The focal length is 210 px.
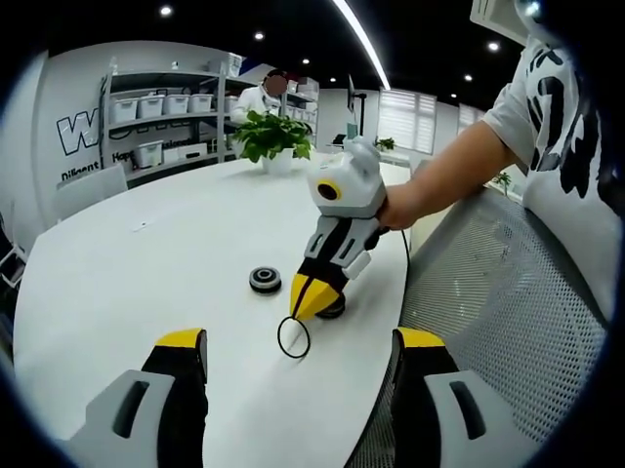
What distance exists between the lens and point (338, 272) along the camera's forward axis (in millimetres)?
201

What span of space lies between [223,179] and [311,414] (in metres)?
0.881

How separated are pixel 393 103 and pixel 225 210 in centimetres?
578.2

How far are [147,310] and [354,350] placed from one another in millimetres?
264

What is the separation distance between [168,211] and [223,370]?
505mm

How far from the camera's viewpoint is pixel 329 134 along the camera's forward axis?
17.336 feet

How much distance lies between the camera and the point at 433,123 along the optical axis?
13.290 ft

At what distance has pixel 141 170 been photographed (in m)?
1.539

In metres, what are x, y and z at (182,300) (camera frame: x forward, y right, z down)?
(0.231, -0.169, 0.084)

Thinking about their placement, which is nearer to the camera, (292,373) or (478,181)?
(292,373)

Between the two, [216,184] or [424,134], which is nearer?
[216,184]

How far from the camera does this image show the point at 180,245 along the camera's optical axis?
0.347 metres

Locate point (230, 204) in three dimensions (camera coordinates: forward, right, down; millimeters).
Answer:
(550, -218, -95)

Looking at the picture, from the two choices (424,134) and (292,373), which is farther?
(424,134)

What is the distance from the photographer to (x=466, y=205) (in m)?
0.260

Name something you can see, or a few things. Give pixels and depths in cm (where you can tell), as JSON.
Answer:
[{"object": "dark metal wheel", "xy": [333, 311], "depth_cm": 22.6}, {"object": "potted plant", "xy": [270, 137], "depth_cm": 80.2}, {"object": "thin black rubber ring", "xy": [293, 338]}]

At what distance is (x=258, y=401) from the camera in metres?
0.138

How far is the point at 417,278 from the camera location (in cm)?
31.4
